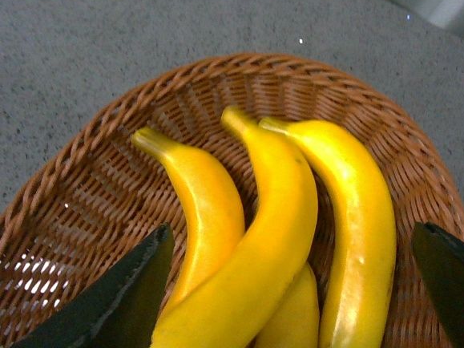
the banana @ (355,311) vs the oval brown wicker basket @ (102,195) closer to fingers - the banana
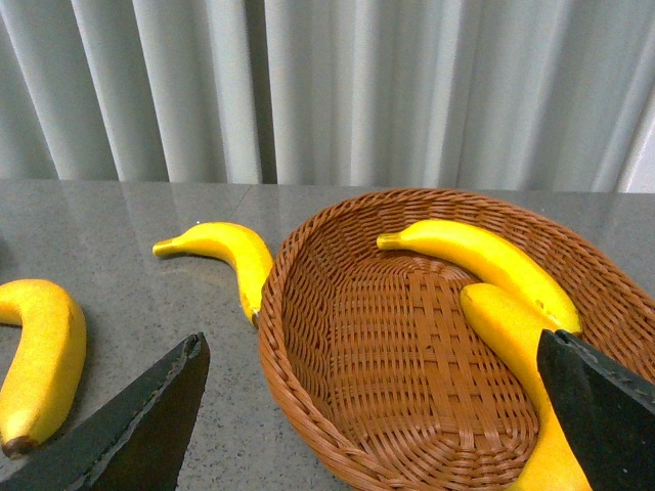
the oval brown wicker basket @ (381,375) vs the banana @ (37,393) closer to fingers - the oval brown wicker basket
